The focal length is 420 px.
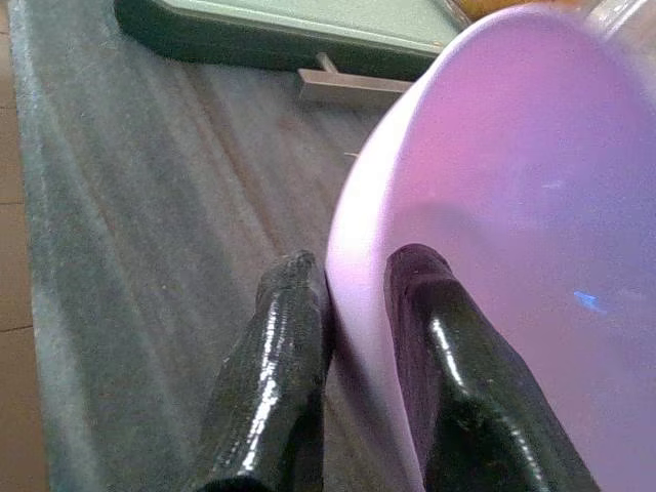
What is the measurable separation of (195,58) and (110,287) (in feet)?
0.410

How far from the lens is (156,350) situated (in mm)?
124

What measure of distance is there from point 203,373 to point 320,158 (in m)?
0.114

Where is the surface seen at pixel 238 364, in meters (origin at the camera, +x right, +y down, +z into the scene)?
(-0.013, 0.019, 0.063)

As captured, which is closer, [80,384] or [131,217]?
[80,384]

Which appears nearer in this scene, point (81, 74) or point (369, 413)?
point (369, 413)

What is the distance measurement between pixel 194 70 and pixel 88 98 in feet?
0.171

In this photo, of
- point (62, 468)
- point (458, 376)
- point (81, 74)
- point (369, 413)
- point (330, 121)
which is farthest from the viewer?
point (330, 121)

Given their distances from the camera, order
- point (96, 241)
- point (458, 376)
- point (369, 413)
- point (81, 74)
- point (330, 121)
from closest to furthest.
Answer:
point (458, 376) → point (369, 413) → point (96, 241) → point (81, 74) → point (330, 121)

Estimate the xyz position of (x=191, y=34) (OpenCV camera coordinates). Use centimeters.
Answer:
(-6.2, -9.6, 19.0)

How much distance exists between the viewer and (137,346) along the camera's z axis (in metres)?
0.122

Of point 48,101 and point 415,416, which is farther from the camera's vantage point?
point 48,101

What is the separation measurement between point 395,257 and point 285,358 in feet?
0.118

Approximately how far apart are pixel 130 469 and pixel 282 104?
0.167 m

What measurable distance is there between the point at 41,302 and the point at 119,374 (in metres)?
0.031

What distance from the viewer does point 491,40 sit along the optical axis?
0.327 feet

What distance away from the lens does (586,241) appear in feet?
0.569

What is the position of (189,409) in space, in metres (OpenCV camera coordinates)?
(-0.039, 0.049, 0.119)

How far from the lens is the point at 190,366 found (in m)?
0.125

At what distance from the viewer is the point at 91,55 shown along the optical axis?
17.5 cm

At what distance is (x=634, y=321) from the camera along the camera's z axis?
6.76 inches

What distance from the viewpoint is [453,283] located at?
75mm

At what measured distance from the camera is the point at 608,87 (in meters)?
0.138
